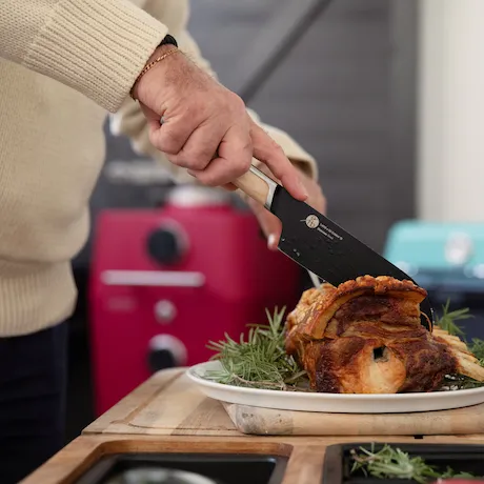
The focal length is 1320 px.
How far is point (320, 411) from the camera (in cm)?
109.5
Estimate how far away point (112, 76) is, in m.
1.091
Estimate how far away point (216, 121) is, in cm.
106.9
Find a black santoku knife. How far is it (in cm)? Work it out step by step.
Location: (320, 238)
Edge pixels: (238, 179), (431, 320)
Size in the image = √((431 - 238)² + (320 - 179)²) = 239 px
True size ≈ 21.0 cm
Distance = focal length × true size / size in the image = 1320 × 21.0 / 239 = 116.0 cm
